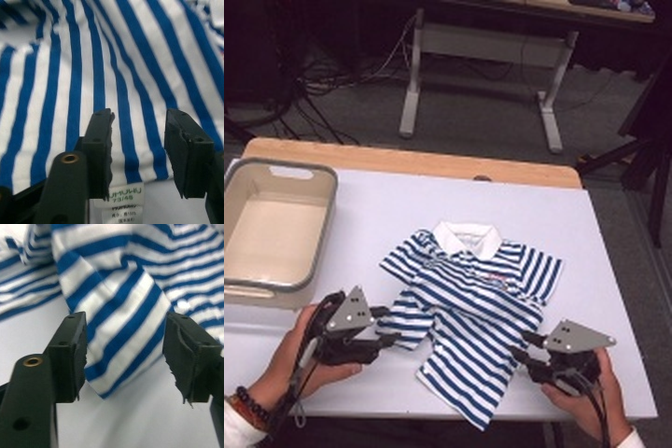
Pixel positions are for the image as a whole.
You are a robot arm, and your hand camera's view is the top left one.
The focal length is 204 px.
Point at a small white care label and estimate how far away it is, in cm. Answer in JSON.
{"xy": [119, 204], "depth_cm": 11.8}
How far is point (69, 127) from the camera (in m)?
0.14
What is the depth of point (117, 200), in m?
0.12
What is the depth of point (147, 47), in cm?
15.7
